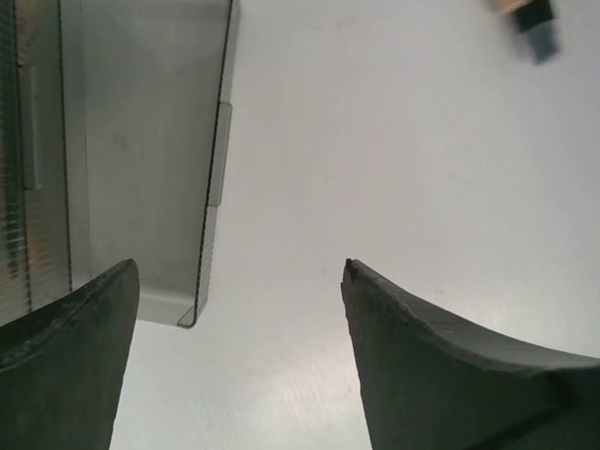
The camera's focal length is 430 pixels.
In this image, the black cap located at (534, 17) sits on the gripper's right.
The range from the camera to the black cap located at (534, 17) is 28cm.
